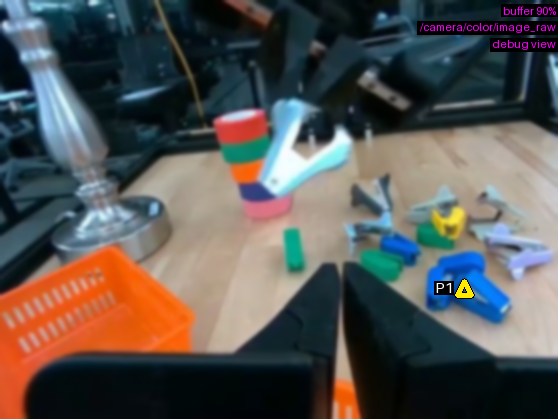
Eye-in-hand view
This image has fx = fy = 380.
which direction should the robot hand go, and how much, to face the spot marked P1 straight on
Right: 117 millimeters / down: 100 millimeters

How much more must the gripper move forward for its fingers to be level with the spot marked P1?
About 161 millimeters

